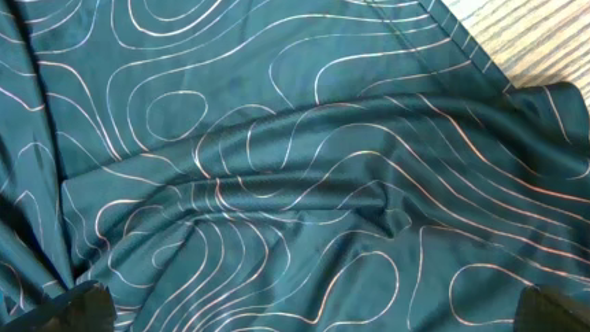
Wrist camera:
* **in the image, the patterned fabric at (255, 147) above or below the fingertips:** above
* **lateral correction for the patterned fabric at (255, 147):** left
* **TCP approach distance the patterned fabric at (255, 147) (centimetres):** 17
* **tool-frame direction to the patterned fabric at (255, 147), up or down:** down
